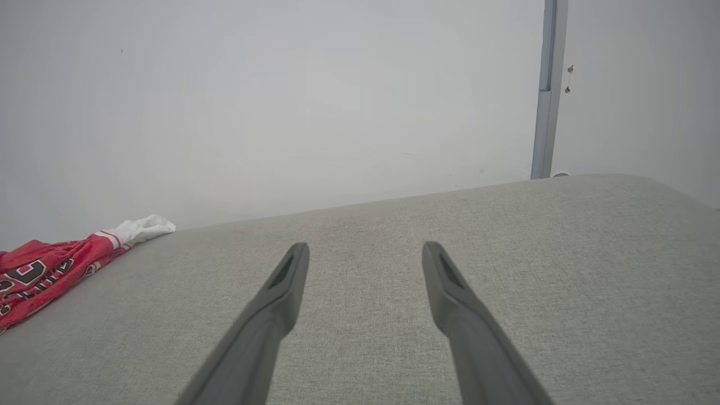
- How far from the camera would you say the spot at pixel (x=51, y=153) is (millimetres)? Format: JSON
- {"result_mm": 652}
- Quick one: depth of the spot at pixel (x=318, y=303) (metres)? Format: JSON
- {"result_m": 0.287}
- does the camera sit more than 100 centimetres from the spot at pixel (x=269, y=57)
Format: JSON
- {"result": false}
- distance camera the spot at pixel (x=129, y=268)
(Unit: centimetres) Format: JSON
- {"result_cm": 45.7}
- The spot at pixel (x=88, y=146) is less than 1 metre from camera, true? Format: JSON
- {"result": true}
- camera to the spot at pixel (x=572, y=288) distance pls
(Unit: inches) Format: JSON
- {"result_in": 9.8}
